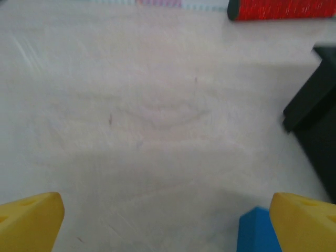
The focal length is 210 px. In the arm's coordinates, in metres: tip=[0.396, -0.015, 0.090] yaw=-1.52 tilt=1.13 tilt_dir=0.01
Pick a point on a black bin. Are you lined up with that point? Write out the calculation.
Black bin: at (315, 110)
Going straight down, the gripper lands at: (159, 237)
Gap right in the picture ≈ 0.131 m
Gap up in the picture ≈ 0.088 m
Picture right, in the arm's axes = (cos(yaw), sin(yaw)) = (cos(-1.52), sin(-1.52)) = (0.051, -0.999)
Picture up, in the arm's axes = (-sin(yaw), cos(yaw)) = (0.999, 0.051)
Move = gap right × picture right + gap up × picture up = 0.131 × (0.051, -0.999) + 0.088 × (0.999, 0.051) = (0.095, -0.126) m
Goal = tip + move = (0.396, -0.015) + (0.095, -0.126) = (0.491, -0.141) m
Length of the move = √(0.095² + (-0.126)²) = 0.158 m
Lined up (within 0.02 m)? 0.158 ≥ 0.02, so no
